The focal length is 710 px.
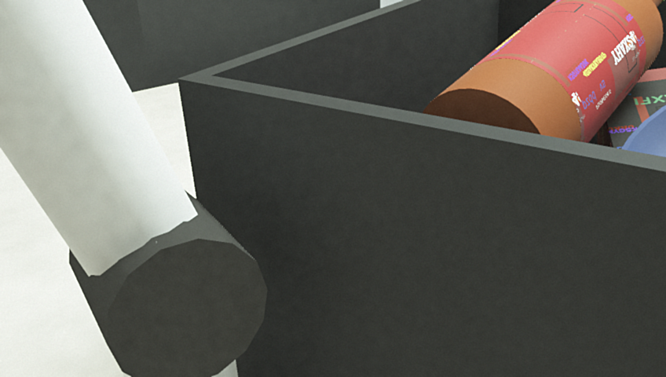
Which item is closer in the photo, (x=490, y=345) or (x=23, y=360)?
(x=490, y=345)

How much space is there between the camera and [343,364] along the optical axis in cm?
40.2

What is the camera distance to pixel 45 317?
579 mm

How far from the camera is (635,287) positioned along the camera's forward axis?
0.275 meters

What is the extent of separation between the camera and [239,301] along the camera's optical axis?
0.325 meters

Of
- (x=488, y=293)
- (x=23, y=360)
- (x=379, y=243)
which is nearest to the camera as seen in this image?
(x=488, y=293)

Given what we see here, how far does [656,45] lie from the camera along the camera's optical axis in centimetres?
45.5

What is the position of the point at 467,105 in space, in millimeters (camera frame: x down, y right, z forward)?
(-41, 67, 354)

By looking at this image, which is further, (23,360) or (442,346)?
(23,360)

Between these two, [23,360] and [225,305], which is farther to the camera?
[23,360]

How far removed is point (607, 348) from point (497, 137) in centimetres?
9.8

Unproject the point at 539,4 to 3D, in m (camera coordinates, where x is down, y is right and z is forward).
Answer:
(-0.169, 0.189, 0.651)

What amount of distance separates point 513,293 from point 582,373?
0.044 metres

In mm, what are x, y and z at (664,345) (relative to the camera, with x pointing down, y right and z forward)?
(61, 129, 277)

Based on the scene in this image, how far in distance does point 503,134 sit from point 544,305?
2.99 inches

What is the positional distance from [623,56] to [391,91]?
189 mm

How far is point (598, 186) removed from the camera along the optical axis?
268 mm

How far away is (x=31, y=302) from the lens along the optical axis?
1.971ft

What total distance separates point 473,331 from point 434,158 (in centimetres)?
8.7

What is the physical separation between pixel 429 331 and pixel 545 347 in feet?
0.198

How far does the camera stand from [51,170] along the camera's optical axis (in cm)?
27.8

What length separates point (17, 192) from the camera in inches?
31.96

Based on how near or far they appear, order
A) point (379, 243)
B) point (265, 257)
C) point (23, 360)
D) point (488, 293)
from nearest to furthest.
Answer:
point (488, 293) → point (379, 243) → point (265, 257) → point (23, 360)
